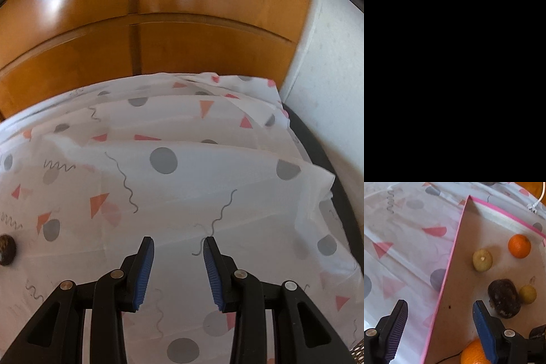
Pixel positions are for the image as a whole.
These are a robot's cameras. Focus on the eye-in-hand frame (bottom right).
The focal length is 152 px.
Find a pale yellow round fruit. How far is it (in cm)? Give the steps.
Pixel: (482, 259)
Endpoints: (479, 249), (485, 271)
Span in pixels = sqrt((485 - 479)^2 + (271 - 249)^2) = 23 px
True span ≈ 2.8 cm
Depth = focal length * true span / span in pixels = 152 * 2.8 / 23 = 18.5 cm
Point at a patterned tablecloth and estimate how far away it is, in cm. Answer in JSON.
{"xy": [371, 229], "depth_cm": 18.7}
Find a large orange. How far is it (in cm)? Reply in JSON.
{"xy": [474, 363], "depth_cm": 9.7}
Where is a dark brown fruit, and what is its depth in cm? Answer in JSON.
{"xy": [504, 297], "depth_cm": 14.3}
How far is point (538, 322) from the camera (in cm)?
17.0
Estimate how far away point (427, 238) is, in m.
0.204
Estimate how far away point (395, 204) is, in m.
0.233
